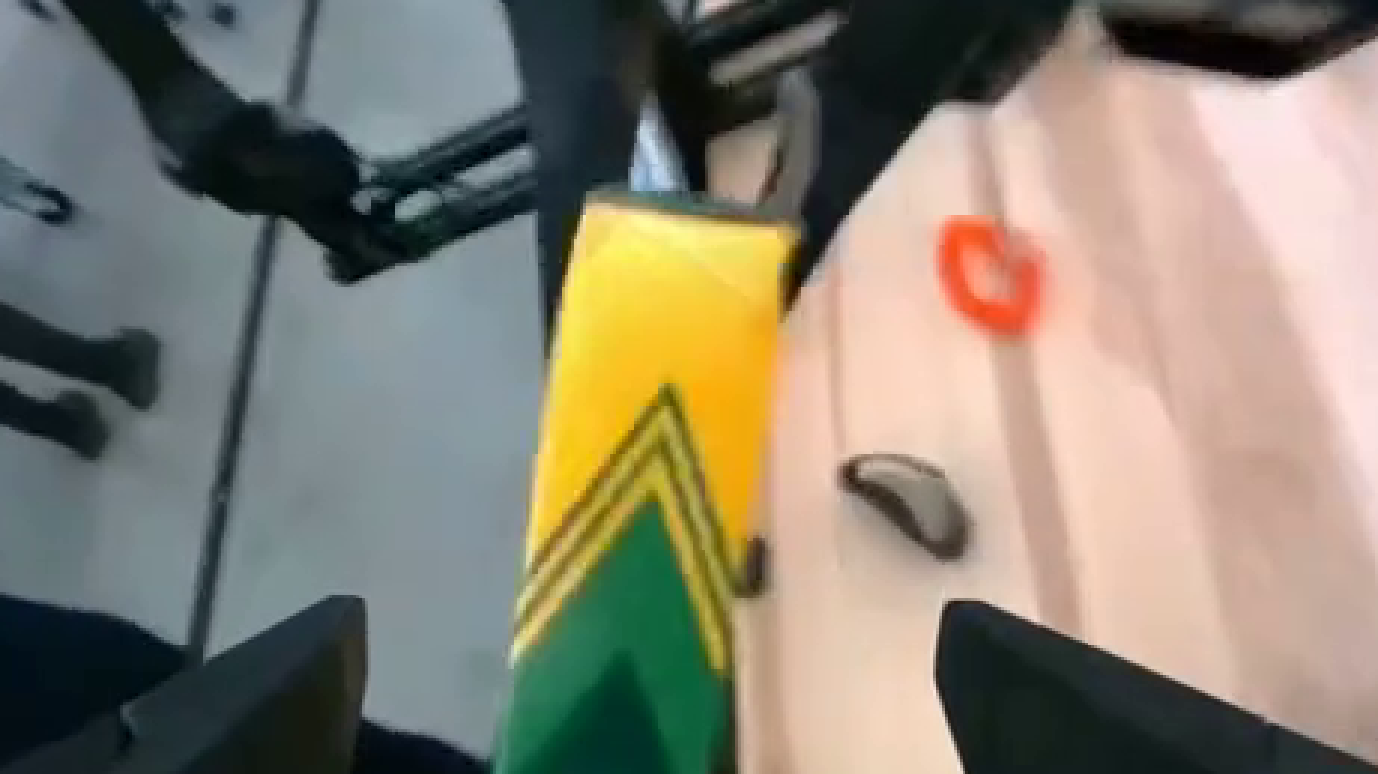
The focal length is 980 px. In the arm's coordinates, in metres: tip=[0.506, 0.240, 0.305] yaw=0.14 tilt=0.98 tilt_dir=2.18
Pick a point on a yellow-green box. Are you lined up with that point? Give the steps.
Yellow-green box: at (638, 530)
Where the gripper would land if it went straight down: (714, 666)
Offset right in the picture: about -0.004 m
Offset up in the picture: about 0.015 m
Picture right, in the arm's axes = (cos(yaw), sin(yaw)) = (cos(0.14), sin(0.14)) = (0.990, 0.140)
Picture up, in the arm's axes = (-sin(yaw), cos(yaw)) = (-0.140, 0.990)
Move = offset right * picture right + offset up * picture up = -0.004 * (0.990, 0.140) + 0.015 * (-0.140, 0.990) = (-0.006, 0.014) m
Target = tip + move = (0.506, 0.240) + (-0.006, 0.014) = (0.500, 0.254) m
Length of the move = sqrt((-0.006)^2 + 0.014^2) = 0.015 m
Lined up (within 0.02 m)? 0.015 < 0.02, so yes
